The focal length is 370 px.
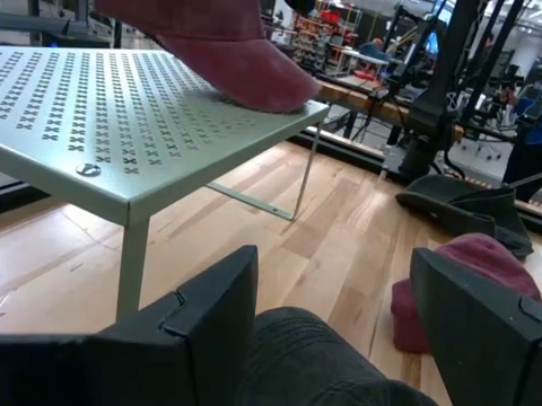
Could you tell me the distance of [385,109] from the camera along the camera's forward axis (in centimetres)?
169.9

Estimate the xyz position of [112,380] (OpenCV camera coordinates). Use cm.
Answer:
(-1.7, 1.9, 4.0)

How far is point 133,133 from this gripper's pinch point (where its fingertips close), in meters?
0.160

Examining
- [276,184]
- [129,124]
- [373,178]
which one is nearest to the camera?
[129,124]

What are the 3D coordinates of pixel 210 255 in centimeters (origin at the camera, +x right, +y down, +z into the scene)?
(-6.2, 5.5, 39.1)

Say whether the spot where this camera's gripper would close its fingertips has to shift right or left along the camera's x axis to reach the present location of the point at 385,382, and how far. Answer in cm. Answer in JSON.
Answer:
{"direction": "right", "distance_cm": 4.8}

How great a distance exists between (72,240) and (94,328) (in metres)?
0.117

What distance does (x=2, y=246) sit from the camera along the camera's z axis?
340 mm

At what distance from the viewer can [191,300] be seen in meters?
0.072

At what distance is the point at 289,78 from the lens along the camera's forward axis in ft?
1.042

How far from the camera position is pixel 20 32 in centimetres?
302.1

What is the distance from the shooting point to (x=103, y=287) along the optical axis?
322 mm

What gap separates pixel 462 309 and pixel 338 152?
71.3 centimetres

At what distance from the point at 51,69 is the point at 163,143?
0.157 meters

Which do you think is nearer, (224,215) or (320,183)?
(224,215)

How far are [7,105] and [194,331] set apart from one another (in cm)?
21.7

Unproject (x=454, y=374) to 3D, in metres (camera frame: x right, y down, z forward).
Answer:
(0.041, 0.039, 0.078)

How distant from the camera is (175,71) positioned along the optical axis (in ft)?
1.315

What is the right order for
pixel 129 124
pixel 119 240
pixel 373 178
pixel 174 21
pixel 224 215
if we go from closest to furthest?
pixel 129 124 → pixel 174 21 → pixel 119 240 → pixel 224 215 → pixel 373 178

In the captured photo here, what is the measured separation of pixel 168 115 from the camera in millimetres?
264

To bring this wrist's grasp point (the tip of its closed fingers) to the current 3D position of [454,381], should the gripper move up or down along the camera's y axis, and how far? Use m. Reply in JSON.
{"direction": "down", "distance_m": 0.020}

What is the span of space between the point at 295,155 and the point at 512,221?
409 mm

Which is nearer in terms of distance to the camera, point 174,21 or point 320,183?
point 174,21

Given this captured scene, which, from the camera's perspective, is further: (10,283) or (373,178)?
(373,178)

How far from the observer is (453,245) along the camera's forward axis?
1.274 ft

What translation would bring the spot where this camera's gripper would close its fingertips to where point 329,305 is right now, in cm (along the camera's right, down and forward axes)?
(3.9, 8.2, 25.1)

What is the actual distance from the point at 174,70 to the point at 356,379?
34.4cm
